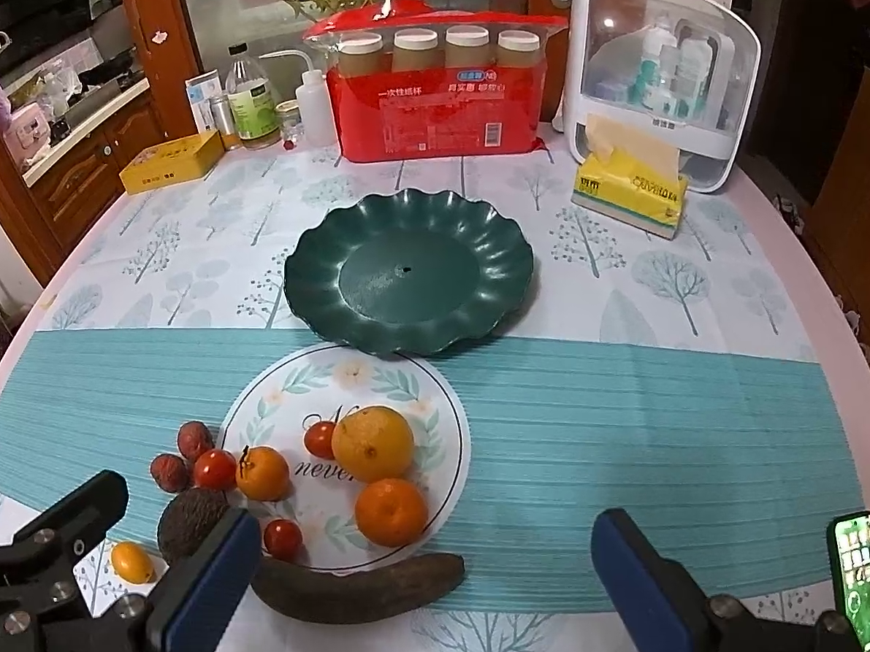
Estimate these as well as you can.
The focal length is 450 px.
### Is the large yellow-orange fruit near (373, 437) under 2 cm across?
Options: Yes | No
No

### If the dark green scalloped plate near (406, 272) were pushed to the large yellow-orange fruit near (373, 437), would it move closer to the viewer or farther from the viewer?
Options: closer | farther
closer

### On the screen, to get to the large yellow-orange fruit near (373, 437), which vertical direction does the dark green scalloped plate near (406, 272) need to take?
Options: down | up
down

